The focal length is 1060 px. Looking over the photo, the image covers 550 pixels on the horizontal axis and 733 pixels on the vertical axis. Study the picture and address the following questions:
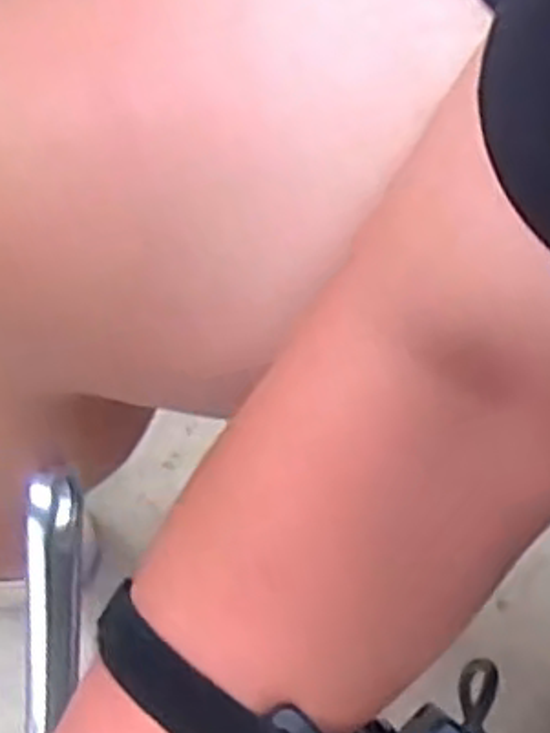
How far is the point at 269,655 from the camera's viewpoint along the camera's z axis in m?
0.29

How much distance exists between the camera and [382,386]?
28.1cm

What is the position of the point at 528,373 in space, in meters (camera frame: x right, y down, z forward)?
(0.062, 0.003, 0.275)

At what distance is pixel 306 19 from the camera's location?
336mm

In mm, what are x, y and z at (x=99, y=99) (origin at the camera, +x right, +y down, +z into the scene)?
(-54, -80, 337)

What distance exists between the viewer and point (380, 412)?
282mm

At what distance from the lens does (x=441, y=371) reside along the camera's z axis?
28.2 cm

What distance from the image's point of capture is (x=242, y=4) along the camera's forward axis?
339mm

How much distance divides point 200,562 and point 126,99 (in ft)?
0.47

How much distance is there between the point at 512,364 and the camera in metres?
0.28

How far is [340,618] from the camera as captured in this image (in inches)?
11.57

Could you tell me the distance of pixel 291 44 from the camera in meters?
0.34

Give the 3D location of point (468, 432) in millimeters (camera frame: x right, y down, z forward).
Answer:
(50, 18, 288)
